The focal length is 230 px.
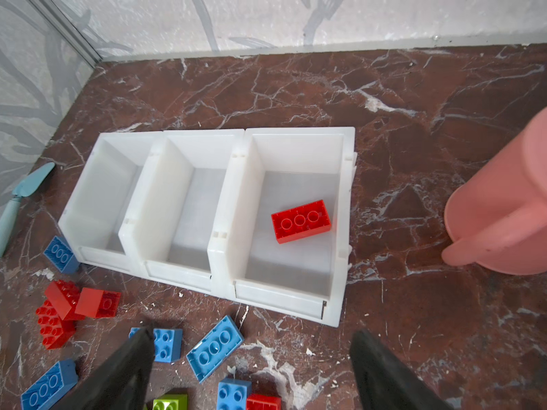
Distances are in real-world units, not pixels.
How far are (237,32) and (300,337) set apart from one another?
51.0 cm

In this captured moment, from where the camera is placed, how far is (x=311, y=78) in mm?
388

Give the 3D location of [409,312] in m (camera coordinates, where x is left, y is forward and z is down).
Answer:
(-0.134, 0.248, 0.101)

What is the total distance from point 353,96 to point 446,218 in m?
0.198

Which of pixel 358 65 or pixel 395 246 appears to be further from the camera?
pixel 358 65

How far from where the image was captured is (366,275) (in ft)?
0.874

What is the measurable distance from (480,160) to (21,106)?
2.845ft

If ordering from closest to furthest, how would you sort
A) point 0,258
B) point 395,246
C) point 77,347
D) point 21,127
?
point 395,246 → point 77,347 → point 0,258 → point 21,127

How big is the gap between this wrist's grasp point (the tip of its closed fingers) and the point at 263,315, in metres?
0.191

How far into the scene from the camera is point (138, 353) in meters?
0.076

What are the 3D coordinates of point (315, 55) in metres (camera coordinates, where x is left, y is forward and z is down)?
(-0.068, 0.406, -0.239)

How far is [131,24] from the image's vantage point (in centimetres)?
49.5

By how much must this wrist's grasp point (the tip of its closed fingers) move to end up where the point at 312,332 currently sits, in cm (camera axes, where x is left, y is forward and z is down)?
(-5.2, 16.2, 7.9)

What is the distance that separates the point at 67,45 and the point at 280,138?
692mm

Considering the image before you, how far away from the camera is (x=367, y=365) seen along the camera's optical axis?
0.084 meters

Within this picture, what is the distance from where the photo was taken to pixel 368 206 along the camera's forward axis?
0.964 feet

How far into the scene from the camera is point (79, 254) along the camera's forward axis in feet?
0.995

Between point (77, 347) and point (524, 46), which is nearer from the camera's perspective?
point (77, 347)

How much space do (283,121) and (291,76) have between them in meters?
0.088

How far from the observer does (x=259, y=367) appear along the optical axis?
253 millimetres

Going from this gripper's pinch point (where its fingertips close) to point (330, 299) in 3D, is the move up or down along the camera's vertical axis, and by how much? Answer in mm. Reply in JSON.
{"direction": "down", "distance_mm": 28}

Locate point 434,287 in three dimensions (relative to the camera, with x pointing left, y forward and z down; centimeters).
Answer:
(-16.1, 25.3, 7.8)

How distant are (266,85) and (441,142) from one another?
0.878 ft

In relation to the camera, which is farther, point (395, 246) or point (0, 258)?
point (0, 258)

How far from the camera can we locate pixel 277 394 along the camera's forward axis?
0.241m

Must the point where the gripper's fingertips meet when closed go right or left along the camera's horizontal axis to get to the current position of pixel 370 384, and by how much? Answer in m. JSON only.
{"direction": "right", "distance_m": 0.045}

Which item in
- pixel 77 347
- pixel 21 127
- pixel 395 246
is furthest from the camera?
pixel 21 127
